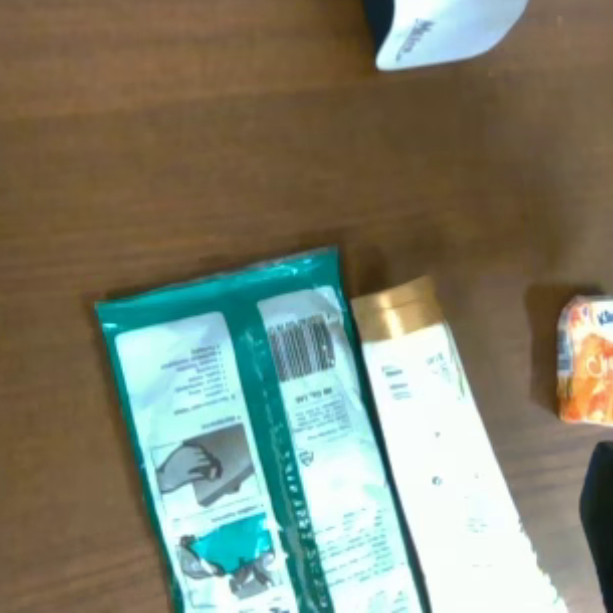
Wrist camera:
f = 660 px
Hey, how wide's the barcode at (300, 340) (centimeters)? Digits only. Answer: 3.5
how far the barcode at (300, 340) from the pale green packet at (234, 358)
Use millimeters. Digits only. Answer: 40
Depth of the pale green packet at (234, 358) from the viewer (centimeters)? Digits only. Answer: 36.2
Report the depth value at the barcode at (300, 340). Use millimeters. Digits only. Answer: 373
